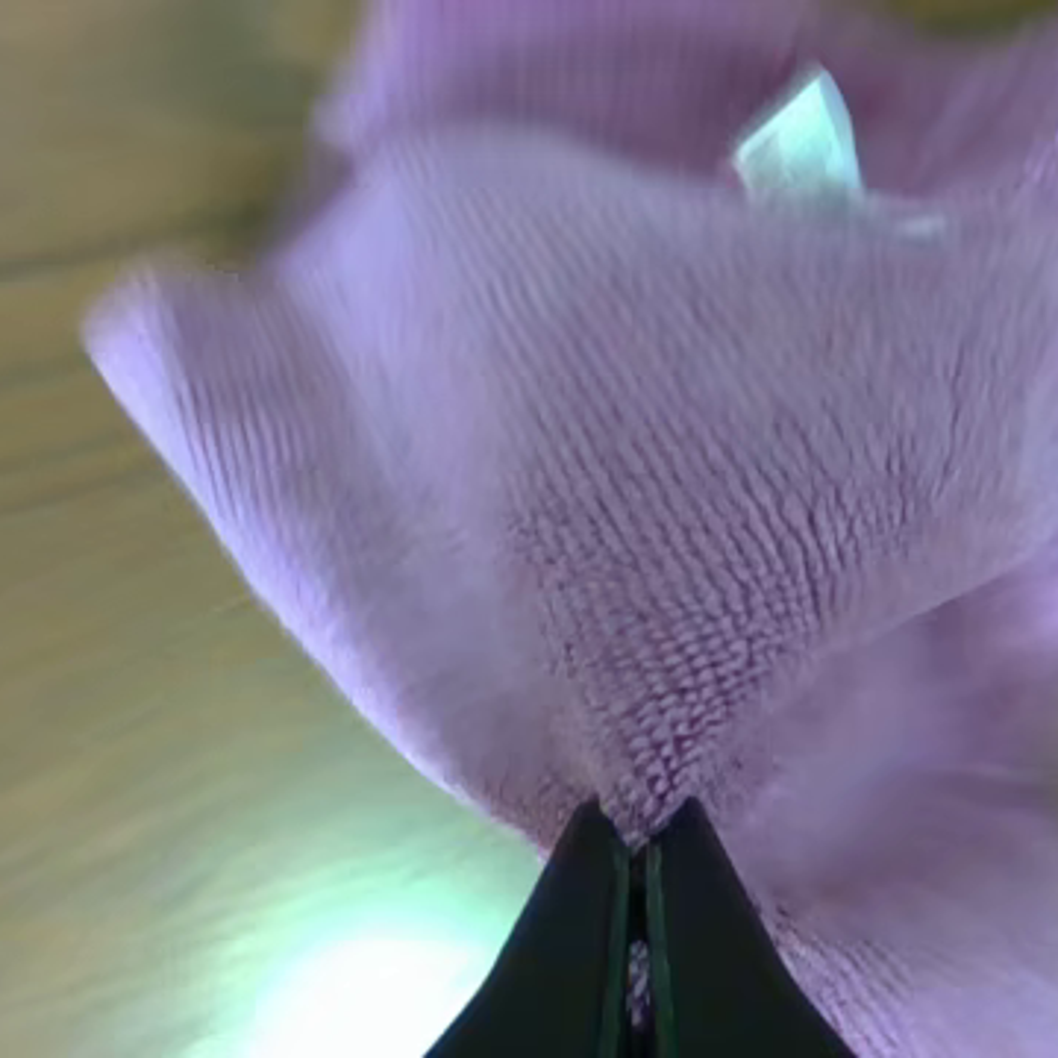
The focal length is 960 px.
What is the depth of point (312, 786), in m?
0.213
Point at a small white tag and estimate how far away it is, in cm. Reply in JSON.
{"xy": [800, 136], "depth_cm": 19.5}
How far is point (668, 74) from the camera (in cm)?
19.7
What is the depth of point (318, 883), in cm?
21.5
